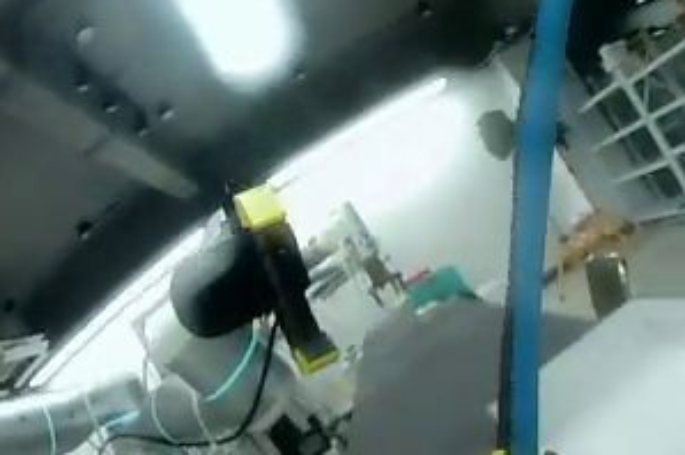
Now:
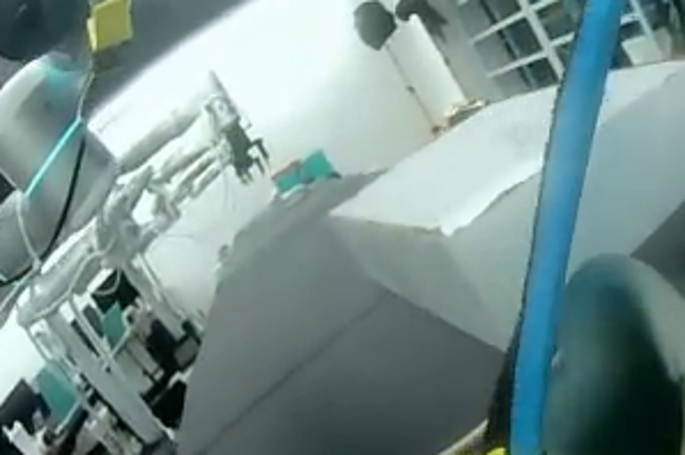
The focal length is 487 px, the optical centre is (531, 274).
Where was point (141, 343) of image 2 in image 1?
[266, 430]
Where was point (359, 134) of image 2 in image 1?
[489, 247]
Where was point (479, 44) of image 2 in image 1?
[602, 152]
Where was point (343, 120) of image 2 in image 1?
[473, 232]
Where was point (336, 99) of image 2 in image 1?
[465, 209]
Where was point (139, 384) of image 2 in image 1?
out of view
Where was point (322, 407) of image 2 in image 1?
out of view
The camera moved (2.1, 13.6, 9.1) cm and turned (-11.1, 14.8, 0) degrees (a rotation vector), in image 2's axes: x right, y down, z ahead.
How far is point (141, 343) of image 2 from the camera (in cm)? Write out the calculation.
Same point in image 1: (266, 430)
Lens distortion: too large to triangulate
Depth ~ 293.7 cm
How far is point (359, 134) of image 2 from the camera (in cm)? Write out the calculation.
Same point in image 1: (489, 247)
Lens distortion: too large to triangulate
Depth ~ 429.9 cm
